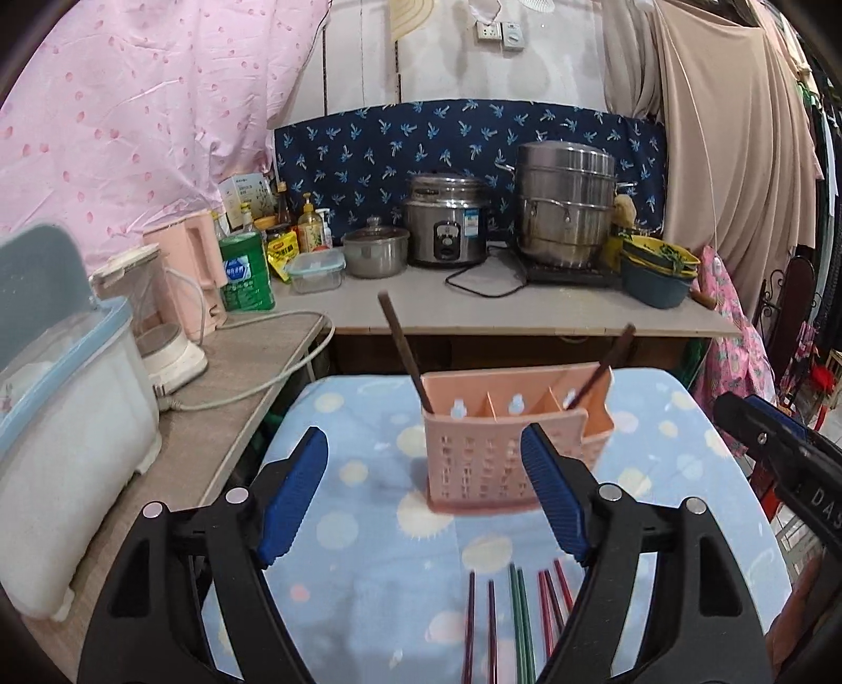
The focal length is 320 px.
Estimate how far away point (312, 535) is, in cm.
28.9
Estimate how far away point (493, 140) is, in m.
0.914
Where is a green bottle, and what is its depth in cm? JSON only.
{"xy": [246, 271], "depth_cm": 62.0}
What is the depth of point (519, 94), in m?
0.904
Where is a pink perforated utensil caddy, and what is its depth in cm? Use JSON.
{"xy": [474, 463], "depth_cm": 27.2}
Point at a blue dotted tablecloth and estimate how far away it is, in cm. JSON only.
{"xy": [369, 569], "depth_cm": 25.8}
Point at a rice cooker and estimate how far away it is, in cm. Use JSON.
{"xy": [448, 221], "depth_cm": 81.2}
